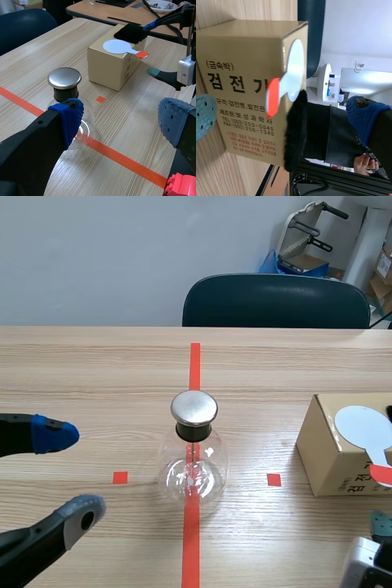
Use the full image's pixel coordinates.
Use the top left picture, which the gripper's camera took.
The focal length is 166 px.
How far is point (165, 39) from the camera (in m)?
0.70
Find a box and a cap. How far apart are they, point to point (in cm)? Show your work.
Box: pixel (110, 68), depth ≈ 40.6 cm
Cap: pixel (64, 78), depth ≈ 24.2 cm
Gap in the image plane ≈ 8.3 cm
Depth gap = 40.6 - 24.2 = 16.4 cm
Distance = √(gap in the image plane² + depth gap²) = √(8.3² + 16.4²) = 18.4 cm
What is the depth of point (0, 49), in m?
0.56
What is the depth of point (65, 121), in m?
0.11
